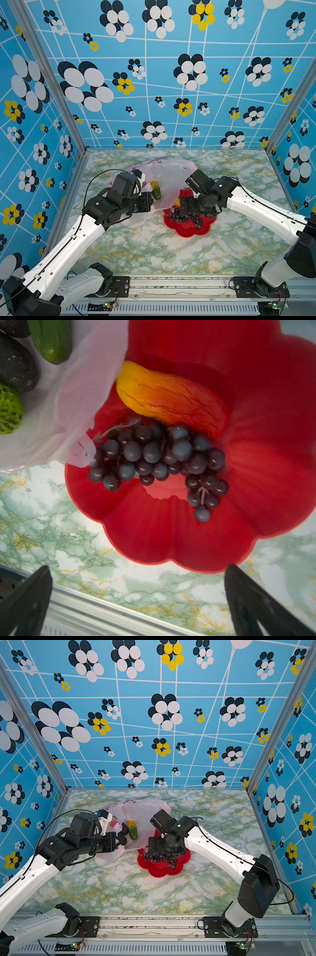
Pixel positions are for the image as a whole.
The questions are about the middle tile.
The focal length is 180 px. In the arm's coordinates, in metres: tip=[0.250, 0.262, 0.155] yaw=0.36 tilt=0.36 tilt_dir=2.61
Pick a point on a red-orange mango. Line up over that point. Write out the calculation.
Red-orange mango: pixel (171, 396)
Spot straight below the gripper: (159, 494)
Gap right in the picture ~ 0.012 m
Gap up in the picture ~ 0.106 m
Picture right, in the arm's axes = (cos(yaw), sin(yaw)) = (cos(0.36), sin(0.36)) = (0.936, 0.352)
Picture up, in the arm's axes = (-sin(yaw), cos(yaw)) = (-0.352, 0.936)
Move = gap right * picture right + gap up * picture up = 0.012 * (0.936, 0.352) + 0.106 * (-0.352, 0.936) = (-0.026, 0.103) m
Goal = tip + move = (0.250, 0.262) + (-0.026, 0.103) = (0.224, 0.365) m
Length of the move = sqrt((-0.026)**2 + 0.103**2) = 0.106 m
Lined up already (within 0.02 m)? 0.106 >= 0.02, so no
